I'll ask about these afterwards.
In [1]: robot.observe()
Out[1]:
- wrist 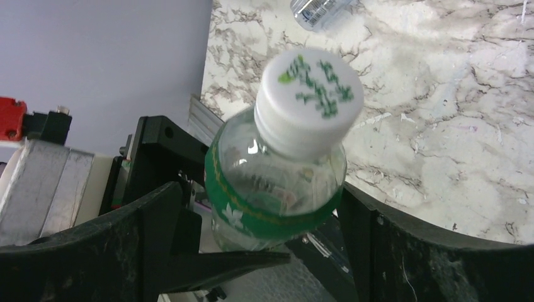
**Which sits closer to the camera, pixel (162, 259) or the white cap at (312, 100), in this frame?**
white cap at (312, 100)

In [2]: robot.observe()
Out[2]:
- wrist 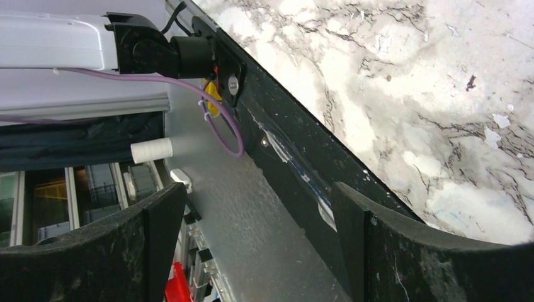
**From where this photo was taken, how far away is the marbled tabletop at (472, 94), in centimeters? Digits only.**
16

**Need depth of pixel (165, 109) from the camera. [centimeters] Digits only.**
76

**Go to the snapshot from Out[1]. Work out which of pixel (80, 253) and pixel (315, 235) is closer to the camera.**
pixel (80, 253)

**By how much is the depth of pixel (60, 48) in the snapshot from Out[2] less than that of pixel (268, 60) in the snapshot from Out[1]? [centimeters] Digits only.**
18

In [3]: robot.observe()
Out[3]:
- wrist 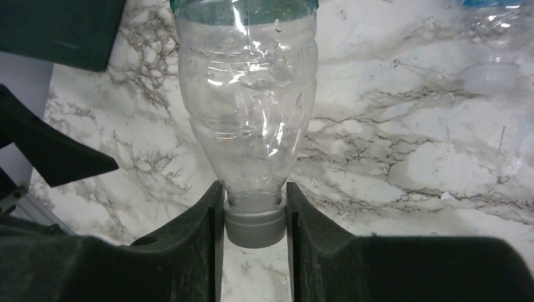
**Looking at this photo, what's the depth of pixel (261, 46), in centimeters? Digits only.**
11

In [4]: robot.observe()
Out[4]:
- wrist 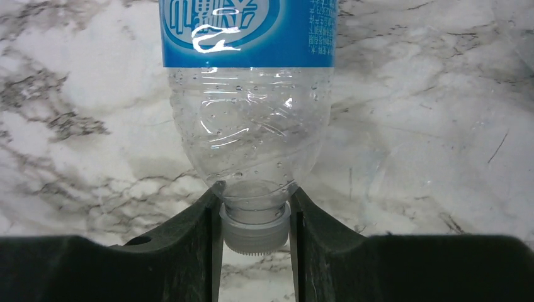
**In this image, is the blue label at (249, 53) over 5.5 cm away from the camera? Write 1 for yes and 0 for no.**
1

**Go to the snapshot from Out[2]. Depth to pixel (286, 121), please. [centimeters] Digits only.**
31

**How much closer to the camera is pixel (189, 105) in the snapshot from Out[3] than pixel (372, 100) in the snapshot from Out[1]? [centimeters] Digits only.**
23

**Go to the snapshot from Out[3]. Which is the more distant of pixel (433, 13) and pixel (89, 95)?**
pixel (89, 95)

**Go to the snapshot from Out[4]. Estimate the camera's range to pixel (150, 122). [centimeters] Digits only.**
21

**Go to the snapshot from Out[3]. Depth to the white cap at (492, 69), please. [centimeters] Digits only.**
23

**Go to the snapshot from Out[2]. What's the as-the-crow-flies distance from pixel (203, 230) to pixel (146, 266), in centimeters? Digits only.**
63

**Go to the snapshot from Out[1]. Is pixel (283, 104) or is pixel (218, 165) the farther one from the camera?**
pixel (218, 165)

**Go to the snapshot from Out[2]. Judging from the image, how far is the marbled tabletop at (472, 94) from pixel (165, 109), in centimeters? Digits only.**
73

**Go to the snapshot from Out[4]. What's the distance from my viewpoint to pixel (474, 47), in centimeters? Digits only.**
14

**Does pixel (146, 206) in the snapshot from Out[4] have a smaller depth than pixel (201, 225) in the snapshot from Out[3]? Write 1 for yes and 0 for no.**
0

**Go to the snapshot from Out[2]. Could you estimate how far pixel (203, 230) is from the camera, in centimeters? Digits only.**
70

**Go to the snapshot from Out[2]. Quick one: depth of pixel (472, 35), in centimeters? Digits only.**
15

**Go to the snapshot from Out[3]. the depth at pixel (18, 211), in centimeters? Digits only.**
63

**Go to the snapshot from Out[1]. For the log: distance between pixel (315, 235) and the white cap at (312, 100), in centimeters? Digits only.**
41

